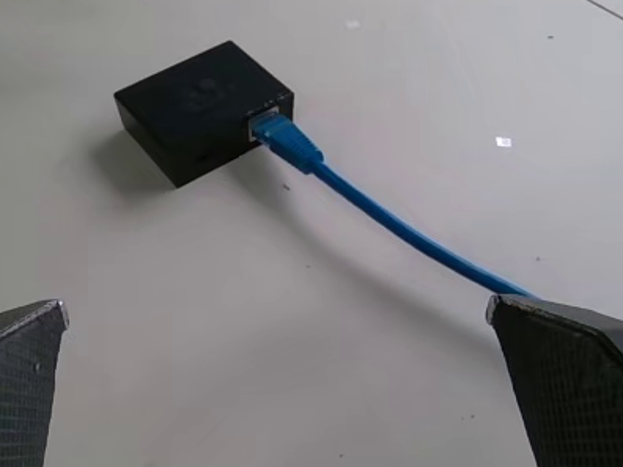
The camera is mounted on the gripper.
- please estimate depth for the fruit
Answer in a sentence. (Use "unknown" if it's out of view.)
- unknown
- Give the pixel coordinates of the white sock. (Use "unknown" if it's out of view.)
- unknown
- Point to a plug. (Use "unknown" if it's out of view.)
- 279,140
